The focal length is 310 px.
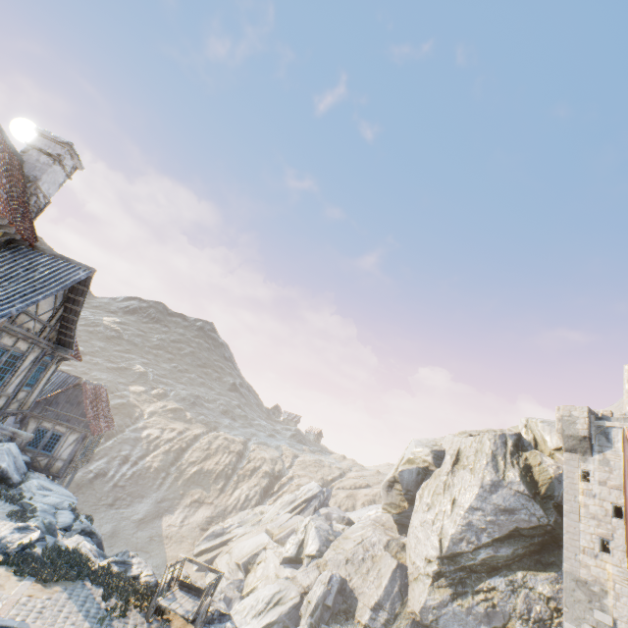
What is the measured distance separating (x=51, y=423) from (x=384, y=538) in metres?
29.5

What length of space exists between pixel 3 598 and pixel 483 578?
2538 cm

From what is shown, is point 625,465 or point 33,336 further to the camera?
point 625,465

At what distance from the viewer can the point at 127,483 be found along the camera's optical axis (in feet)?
139

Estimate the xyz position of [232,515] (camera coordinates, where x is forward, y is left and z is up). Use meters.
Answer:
(44.03, 11.49, -28.28)

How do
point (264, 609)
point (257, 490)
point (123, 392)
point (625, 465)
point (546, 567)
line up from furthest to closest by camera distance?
point (123, 392), point (257, 490), point (264, 609), point (546, 567), point (625, 465)

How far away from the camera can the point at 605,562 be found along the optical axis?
16.7m

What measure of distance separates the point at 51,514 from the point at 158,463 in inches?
1486

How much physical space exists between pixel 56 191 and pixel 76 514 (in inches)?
624

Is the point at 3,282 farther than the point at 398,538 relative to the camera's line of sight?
No

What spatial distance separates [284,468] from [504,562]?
47343 millimetres

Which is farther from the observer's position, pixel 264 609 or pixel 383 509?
pixel 383 509

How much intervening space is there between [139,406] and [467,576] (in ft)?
200

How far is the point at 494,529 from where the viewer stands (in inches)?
854

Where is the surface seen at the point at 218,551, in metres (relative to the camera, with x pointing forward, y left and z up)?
(36.03, 10.98, -27.30)

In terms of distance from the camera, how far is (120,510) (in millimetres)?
38469

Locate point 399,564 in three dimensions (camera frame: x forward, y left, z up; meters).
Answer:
(26.28, -7.19, -20.98)

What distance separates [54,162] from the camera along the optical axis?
1294cm

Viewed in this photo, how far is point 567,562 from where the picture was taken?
1784 centimetres

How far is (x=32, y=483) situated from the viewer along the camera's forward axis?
17047mm

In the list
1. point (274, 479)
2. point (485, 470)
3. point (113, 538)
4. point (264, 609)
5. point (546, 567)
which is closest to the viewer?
point (546, 567)

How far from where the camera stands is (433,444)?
33938mm

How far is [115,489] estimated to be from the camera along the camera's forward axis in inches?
1606
